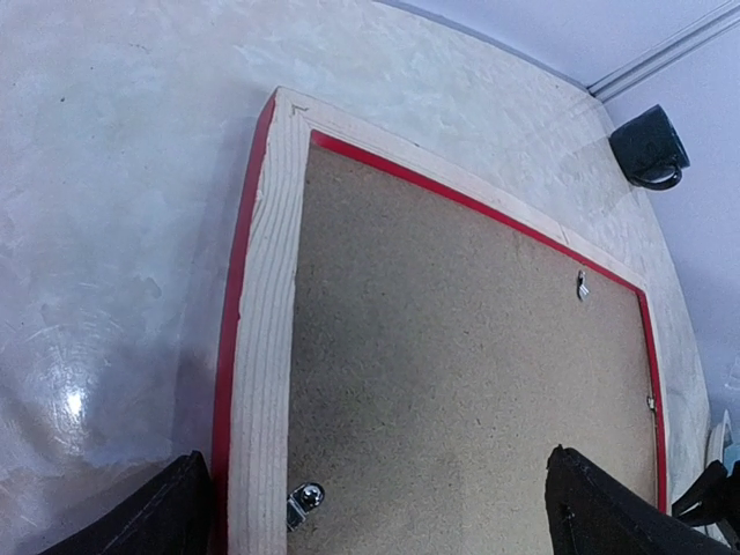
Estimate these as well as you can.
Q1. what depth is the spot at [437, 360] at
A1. It's roughly 0.141 meters from the lens.

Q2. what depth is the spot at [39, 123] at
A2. It's roughly 0.093 meters from the lens.

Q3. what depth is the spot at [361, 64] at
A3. It's roughly 0.191 meters from the lens.

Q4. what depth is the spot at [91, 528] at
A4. It's roughly 0.054 meters from the lens.

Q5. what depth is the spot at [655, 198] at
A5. It's roughly 0.524 meters from the lens.

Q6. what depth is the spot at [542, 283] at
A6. It's roughly 0.199 meters from the lens.

